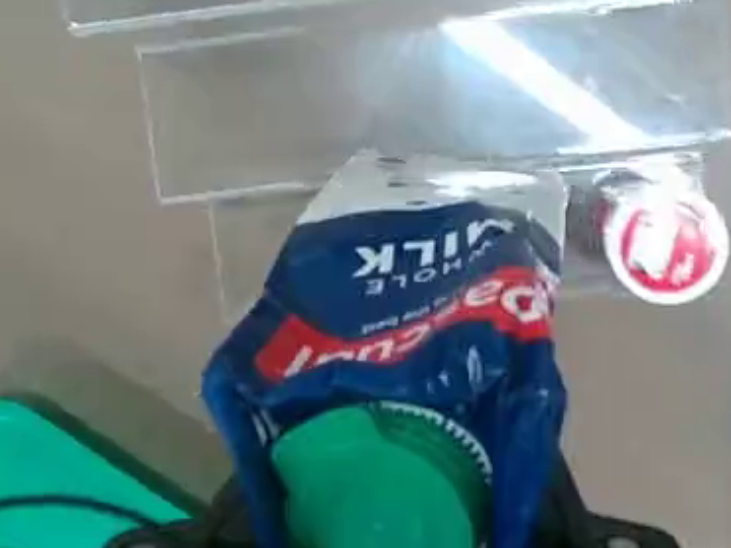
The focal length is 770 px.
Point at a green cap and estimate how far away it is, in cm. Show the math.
Pixel: (385, 479)
Endpoints: (286, 511), (487, 511)
Size in pixels = 487 - 286 = 201 px
True size ≈ 2.7 cm
Distance = focal length * true size / size in pixels = 770 * 2.7 / 201 = 10.3 cm
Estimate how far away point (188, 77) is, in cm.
46.5
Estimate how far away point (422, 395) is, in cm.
10.0
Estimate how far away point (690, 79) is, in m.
0.447
